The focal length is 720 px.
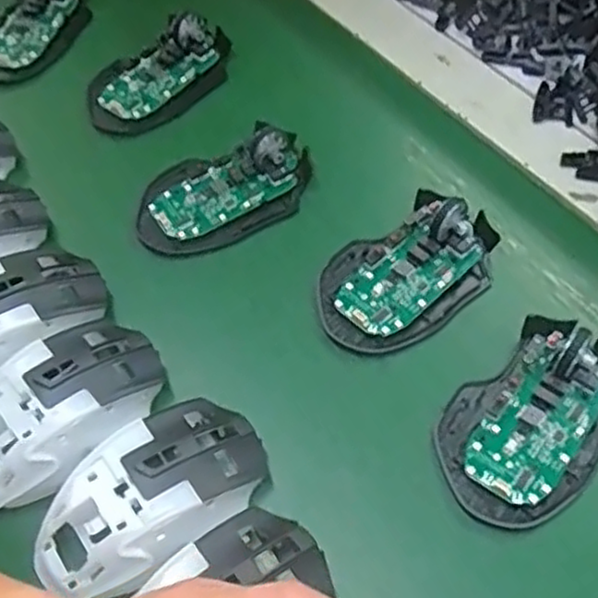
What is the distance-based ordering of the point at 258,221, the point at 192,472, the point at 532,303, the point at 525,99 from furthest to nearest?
the point at 525,99 > the point at 258,221 > the point at 532,303 > the point at 192,472

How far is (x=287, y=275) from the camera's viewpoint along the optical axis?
42.4 centimetres

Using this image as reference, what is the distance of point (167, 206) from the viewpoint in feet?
1.47

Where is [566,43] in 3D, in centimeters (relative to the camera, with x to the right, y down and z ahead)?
(18.4, -17.5, 50.5)

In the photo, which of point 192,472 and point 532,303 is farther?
point 532,303

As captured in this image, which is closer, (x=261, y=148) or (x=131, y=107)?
(x=261, y=148)

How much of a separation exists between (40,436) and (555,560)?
25.2cm

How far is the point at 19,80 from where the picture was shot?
0.54 meters

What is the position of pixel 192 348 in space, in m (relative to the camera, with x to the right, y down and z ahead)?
(-0.061, 0.029, 0.409)

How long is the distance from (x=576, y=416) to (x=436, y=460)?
0.07m

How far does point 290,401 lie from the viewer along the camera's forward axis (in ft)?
1.27

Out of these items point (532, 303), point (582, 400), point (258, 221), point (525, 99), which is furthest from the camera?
point (525, 99)

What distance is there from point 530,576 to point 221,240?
0.836ft

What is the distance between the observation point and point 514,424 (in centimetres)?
35.9

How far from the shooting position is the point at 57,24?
1.852 ft

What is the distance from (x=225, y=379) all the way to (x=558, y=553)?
191 mm

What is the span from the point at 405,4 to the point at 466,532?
15.78 inches

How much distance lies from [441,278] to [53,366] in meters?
0.22

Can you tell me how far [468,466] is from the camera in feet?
1.14

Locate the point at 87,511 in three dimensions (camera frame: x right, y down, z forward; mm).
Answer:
(-98, 99, 328)

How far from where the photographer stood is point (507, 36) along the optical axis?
52.1 centimetres

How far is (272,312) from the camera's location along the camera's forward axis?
41.4cm

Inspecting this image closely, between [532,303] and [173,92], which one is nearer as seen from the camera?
[532,303]
